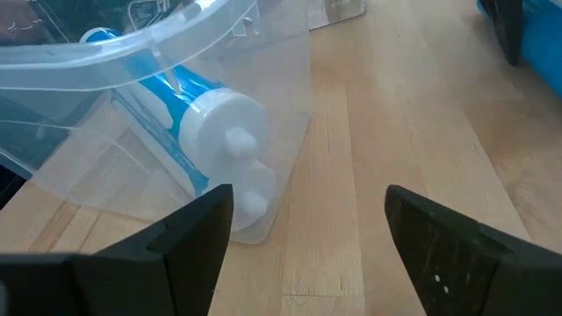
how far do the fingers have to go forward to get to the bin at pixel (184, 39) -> 2 centimeters
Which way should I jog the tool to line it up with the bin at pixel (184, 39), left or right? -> left
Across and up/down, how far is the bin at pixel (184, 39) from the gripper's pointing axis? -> 5 centimeters to the left and 6 centimeters up
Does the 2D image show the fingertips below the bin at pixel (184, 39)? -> yes
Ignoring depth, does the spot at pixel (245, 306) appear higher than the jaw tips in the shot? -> no
